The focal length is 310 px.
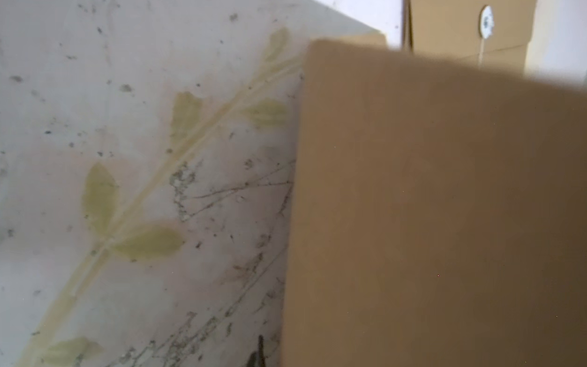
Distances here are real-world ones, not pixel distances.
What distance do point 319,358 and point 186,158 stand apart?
95 mm

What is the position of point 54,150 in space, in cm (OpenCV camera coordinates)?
(-8.1, -1.0, 10.2)

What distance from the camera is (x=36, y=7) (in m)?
0.092

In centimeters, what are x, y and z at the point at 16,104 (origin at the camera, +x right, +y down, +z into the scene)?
(-8.6, -2.3, 9.4)

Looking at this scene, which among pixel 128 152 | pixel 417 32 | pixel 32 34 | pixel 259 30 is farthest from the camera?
pixel 417 32

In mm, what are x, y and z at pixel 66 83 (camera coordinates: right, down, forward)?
(-76, -31, 101)

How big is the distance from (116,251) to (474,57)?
1.007 feet

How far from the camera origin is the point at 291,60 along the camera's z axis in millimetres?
160

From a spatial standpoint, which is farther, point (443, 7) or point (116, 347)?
point (443, 7)

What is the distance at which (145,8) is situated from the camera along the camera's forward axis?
0.112m

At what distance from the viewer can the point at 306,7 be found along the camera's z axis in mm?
159

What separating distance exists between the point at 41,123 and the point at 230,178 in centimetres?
7.5

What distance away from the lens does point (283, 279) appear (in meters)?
0.189

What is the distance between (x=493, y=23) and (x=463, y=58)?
55mm

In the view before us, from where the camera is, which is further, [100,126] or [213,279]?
[213,279]

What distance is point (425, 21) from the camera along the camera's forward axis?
227mm

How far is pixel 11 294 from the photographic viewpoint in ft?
0.334

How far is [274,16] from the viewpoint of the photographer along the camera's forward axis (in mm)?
148

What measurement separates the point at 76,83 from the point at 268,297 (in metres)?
0.138

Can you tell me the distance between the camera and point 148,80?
0.118m

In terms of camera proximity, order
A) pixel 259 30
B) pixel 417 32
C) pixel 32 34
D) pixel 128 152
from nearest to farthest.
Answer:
pixel 32 34 → pixel 128 152 → pixel 259 30 → pixel 417 32

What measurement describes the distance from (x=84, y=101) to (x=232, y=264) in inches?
3.78

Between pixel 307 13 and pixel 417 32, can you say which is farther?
pixel 417 32
